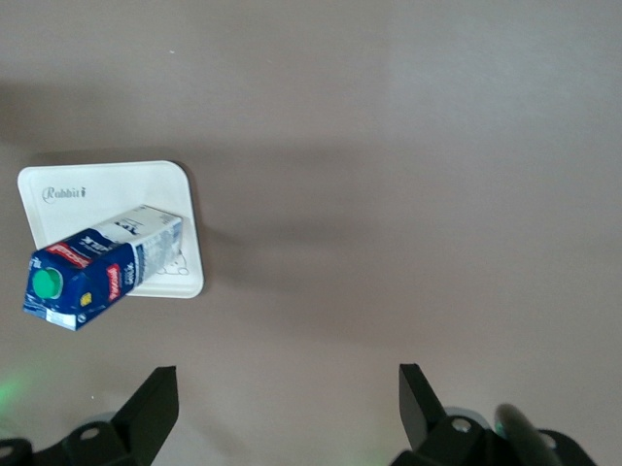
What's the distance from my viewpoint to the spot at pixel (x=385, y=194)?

49.7 cm.

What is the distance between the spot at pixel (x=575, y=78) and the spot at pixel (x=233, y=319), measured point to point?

55.8 cm.

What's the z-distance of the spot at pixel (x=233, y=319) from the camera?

60.8 cm.

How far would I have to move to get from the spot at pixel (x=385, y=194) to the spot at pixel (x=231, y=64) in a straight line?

26.4 cm.

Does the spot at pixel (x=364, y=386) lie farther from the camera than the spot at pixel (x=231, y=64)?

Yes.

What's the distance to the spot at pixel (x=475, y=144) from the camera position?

45.5 cm.

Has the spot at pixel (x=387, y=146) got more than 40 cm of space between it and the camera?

Yes.

